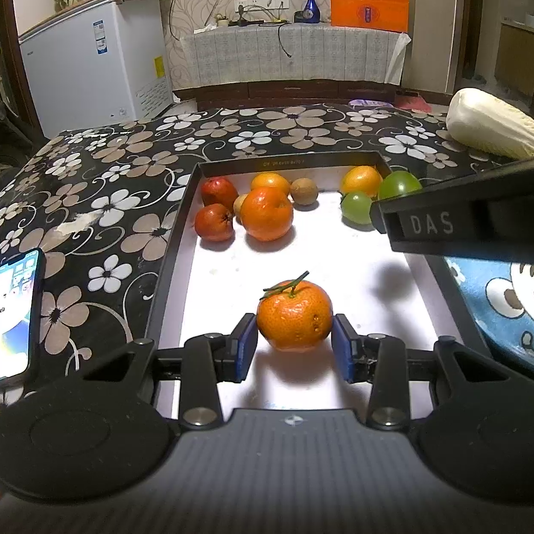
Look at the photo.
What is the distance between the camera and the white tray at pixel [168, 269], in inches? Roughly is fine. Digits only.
8

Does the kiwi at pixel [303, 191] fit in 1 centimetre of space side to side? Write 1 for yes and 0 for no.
0

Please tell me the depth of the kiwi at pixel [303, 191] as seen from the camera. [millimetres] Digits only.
278

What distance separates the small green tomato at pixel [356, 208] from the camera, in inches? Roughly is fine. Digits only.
10

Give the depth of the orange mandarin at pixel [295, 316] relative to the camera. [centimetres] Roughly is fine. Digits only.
14

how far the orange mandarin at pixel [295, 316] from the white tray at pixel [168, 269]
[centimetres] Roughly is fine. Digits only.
10

